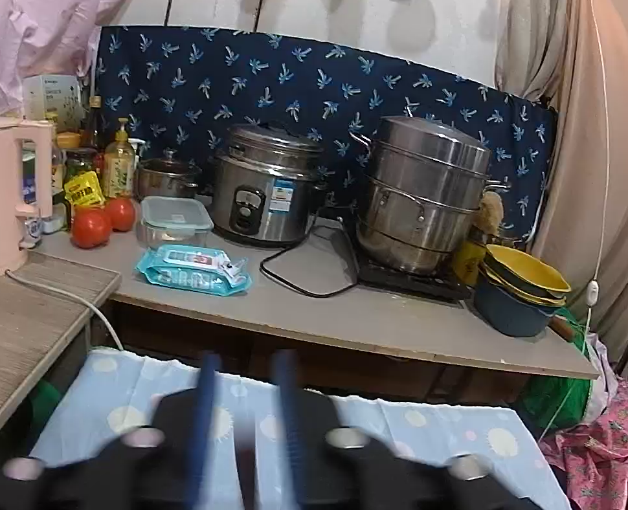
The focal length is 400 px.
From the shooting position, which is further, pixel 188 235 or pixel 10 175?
pixel 188 235

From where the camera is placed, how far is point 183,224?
76.9 centimetres

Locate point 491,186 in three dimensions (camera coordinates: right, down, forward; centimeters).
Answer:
(52.5, -19.6, 107.7)

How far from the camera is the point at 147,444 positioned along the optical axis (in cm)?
6.9

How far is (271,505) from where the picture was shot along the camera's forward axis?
1.142 ft

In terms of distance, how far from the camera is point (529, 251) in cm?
112.9

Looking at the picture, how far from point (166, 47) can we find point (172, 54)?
1.08 inches

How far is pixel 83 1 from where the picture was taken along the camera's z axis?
747 mm

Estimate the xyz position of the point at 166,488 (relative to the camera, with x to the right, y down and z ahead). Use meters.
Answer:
(-0.026, 0.044, 0.062)

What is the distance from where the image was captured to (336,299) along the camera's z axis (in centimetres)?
78.3

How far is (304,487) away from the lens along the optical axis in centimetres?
6.7

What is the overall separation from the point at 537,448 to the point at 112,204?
0.961m

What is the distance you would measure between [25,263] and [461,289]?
35.37 inches

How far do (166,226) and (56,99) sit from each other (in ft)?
1.779

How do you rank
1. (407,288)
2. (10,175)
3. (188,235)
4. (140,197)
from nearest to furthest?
(10,175) < (188,235) < (407,288) < (140,197)

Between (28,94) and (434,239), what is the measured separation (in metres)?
1.045

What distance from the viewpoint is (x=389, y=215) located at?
0.852m

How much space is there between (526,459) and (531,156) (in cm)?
91.2

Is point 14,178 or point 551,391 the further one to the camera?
point 551,391

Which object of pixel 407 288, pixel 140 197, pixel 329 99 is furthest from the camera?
pixel 329 99

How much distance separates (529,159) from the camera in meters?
1.081

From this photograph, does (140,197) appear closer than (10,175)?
No

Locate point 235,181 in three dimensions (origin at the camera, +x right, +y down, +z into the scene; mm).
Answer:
(-170, -163, 861)
